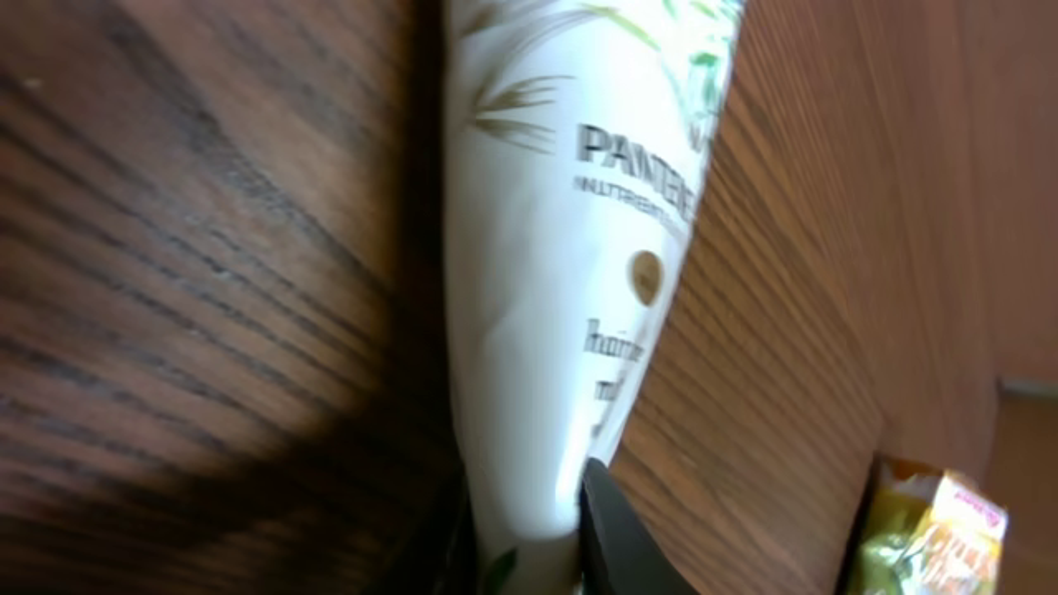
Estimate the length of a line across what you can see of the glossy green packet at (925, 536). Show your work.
Physical size ≈ 8.6 cm
Endpoints: (865, 525), (1001, 552)
Apparent size = √((1001 − 865)² + (552 − 525)²) = 139 px
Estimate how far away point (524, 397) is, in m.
0.077
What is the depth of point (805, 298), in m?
0.249
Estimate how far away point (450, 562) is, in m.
0.066
